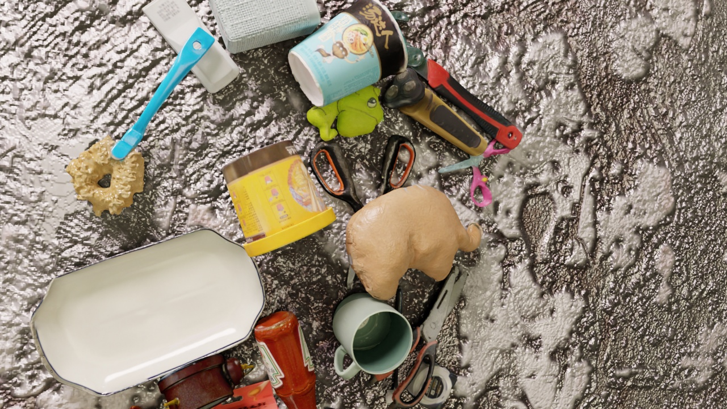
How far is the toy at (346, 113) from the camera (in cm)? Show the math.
Edges: (307, 119), (380, 91)
True size across the view: about 10.6 cm
Size in pixels = sqrt((380 - 307)^2 + (119 - 91)^2) = 78 px
Focal length: about 520 px
Distance = focal length * true size / size in pixels = 520 * 10.6 / 78 = 70.7 cm
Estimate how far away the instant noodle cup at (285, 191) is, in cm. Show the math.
Edges: (251, 152), (293, 242)
True size across the view: about 12.3 cm
Size in pixels = sqrt((293 - 251)^2 + (242 - 152)^2) = 99 px
Distance = focal length * true size / size in pixels = 520 * 12.3 / 99 = 64.6 cm
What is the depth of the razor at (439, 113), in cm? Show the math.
Edges: (395, 76), (477, 155)
True size across the view: about 16.0 cm
Size in pixels = sqrt((477 - 395)^2 + (155 - 76)^2) = 114 px
Distance = focal length * true size / size in pixels = 520 * 16.0 / 114 = 73.0 cm
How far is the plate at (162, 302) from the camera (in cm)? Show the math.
Edges: (39, 351), (258, 273)
True size across the view: about 29.0 cm
Size in pixels = sqrt((258 - 39)^2 + (351 - 273)^2) = 232 px
Distance = focal length * true size / size in pixels = 520 * 29.0 / 232 = 65.0 cm
